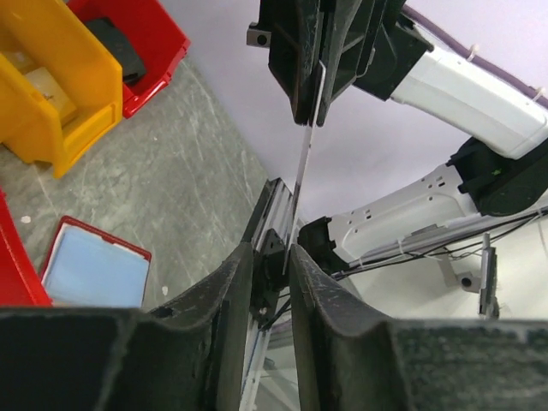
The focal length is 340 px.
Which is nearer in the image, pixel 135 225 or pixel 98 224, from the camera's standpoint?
pixel 98 224

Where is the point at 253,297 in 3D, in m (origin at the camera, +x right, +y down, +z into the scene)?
(-0.031, 0.139, 0.521)

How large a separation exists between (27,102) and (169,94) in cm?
31.2

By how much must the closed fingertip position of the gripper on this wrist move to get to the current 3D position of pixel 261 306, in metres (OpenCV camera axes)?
(-0.019, 0.135, 0.376)

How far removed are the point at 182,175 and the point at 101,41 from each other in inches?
7.86

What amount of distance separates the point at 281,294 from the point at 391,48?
16.93 inches

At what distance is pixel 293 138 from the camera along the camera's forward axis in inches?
29.92

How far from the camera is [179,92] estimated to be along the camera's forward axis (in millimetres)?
578

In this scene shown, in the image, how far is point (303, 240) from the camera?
541 millimetres

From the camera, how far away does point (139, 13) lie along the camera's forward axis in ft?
1.505

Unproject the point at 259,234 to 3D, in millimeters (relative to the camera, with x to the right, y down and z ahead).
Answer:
(-25, 50, 640)

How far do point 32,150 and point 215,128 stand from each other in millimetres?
375

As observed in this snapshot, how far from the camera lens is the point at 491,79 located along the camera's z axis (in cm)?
31.1

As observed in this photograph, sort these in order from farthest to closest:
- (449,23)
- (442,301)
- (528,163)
(442,301) → (449,23) → (528,163)

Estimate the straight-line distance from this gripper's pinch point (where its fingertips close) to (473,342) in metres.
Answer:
0.111

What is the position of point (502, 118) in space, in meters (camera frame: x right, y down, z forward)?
(0.227, -0.089, 0.329)

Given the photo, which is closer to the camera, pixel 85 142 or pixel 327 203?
pixel 85 142

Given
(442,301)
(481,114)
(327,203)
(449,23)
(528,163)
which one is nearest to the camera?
(481,114)

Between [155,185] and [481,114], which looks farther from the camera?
[155,185]

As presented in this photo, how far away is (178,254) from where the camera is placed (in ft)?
1.409

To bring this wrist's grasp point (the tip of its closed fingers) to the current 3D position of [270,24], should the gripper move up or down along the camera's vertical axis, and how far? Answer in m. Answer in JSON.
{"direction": "up", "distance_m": 0.130}

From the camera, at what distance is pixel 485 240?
2.363ft

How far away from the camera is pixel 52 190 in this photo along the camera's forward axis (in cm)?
31.8

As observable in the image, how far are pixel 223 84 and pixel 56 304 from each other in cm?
56.8

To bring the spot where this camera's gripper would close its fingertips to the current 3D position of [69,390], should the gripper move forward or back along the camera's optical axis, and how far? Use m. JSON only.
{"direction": "back", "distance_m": 0.107}

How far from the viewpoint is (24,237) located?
281 millimetres

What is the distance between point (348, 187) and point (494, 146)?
44.3 centimetres
